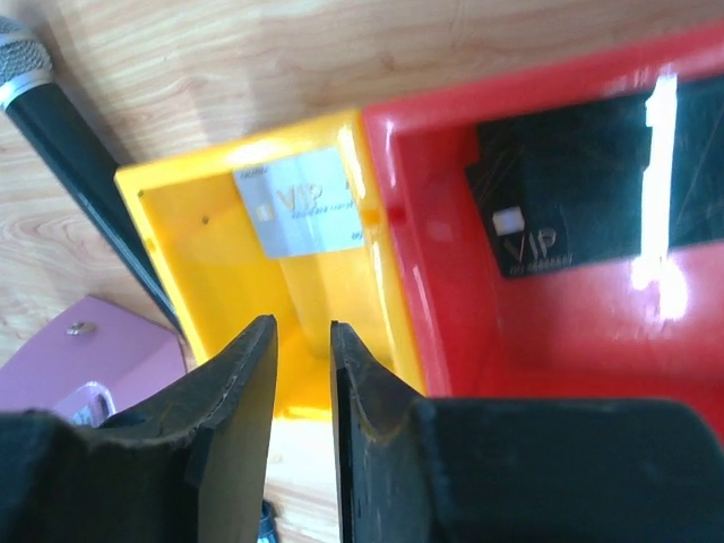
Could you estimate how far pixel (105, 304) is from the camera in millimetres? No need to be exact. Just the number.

383

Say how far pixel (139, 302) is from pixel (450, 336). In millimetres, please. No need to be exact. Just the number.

279

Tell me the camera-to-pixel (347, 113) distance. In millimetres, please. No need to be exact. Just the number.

150

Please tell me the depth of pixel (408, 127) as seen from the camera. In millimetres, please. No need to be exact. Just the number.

143

